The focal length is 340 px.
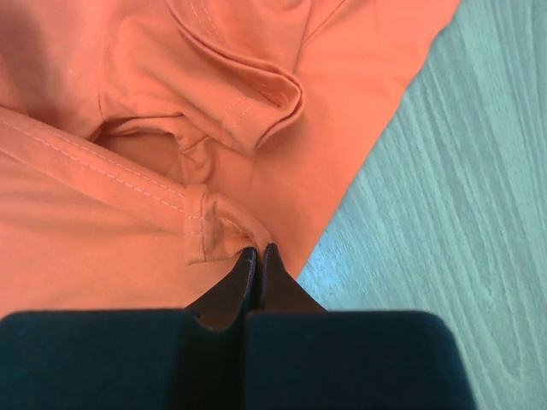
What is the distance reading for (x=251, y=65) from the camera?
0.533 ft

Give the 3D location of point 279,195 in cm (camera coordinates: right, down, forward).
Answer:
(0.2, -0.7, 19.1)

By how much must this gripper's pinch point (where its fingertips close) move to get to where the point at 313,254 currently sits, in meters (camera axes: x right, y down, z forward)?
(0.028, 0.009, 0.051)

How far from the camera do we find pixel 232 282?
0.100 meters

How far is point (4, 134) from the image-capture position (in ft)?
0.464

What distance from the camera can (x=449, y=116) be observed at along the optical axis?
189mm

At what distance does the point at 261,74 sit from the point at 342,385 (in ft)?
0.510

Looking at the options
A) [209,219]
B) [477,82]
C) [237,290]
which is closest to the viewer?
[237,290]

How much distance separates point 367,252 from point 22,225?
19.1 centimetres

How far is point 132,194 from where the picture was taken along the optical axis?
0.466 feet

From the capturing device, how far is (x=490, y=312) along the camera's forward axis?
0.700 ft

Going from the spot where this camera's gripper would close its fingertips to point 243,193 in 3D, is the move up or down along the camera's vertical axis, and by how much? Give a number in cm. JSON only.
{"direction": "up", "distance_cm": 2.7}

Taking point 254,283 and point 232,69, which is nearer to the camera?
point 254,283

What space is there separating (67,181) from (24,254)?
6.8cm

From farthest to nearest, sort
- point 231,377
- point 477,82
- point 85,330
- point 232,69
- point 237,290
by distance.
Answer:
point 477,82
point 232,69
point 237,290
point 231,377
point 85,330

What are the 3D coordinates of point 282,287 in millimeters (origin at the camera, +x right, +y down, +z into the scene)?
(2, 23, 95)

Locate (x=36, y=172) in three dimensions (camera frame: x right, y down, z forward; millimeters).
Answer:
(-121, -17, 167)

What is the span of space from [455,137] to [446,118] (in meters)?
0.013

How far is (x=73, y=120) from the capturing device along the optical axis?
16.7 centimetres

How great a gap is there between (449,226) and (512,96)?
0.268 feet

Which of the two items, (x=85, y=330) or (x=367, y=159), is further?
(x=367, y=159)

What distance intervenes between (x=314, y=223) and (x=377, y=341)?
0.536 feet

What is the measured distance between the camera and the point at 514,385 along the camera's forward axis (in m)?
0.224

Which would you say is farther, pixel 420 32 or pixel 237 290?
pixel 420 32

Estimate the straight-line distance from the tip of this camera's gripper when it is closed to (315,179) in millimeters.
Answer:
61

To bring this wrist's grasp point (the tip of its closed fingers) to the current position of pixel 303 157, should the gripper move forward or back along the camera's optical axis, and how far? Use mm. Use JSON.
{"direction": "forward", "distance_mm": 38}

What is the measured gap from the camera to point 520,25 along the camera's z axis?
0.594ft
